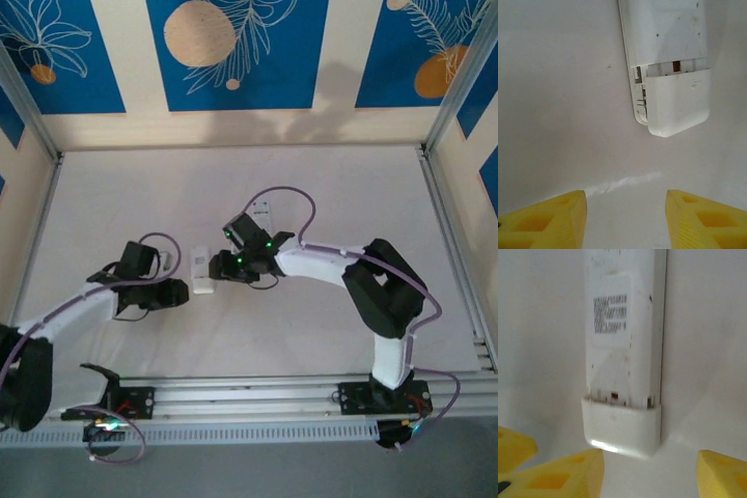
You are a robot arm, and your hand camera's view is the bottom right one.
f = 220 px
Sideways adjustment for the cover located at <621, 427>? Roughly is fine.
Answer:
0.02 m left
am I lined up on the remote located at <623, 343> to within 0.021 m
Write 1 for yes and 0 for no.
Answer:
0
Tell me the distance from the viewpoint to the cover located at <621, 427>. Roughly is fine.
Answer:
roughly 0.14 m
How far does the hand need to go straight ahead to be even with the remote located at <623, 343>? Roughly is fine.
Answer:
roughly 0.05 m
